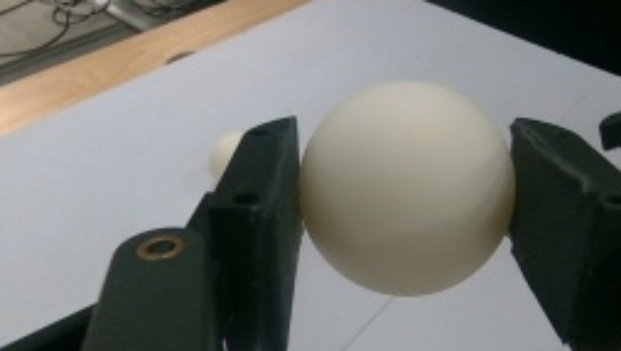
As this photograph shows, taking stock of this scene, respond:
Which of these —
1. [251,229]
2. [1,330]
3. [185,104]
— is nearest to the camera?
[251,229]

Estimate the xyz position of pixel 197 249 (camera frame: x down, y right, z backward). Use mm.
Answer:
(11, -16, -78)

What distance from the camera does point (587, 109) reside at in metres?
0.453

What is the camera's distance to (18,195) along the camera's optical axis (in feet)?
1.206

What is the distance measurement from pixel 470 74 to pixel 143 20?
69.94 inches

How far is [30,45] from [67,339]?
7.065 ft

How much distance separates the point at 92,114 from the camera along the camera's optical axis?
1.440 ft

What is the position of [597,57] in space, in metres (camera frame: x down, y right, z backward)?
(-0.248, 0.600, -1.067)

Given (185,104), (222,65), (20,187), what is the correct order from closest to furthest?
(20,187), (185,104), (222,65)

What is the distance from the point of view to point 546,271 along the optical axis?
9.1 cm

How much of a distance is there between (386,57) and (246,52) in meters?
0.132

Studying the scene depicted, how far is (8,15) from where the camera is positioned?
213.4 cm

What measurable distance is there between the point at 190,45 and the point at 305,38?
121 millimetres

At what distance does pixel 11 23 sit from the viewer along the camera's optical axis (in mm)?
2089

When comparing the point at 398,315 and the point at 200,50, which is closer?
the point at 398,315

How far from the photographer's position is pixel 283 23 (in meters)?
0.566

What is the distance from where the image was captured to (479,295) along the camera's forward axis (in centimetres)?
30.2

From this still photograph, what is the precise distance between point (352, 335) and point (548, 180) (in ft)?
0.694

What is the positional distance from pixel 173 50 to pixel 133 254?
0.517 m

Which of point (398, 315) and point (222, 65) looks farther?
point (222, 65)

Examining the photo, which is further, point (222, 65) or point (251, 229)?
point (222, 65)

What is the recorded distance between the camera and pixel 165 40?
0.577 meters

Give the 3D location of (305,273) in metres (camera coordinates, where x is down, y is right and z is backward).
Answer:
(0.058, -0.002, -0.316)
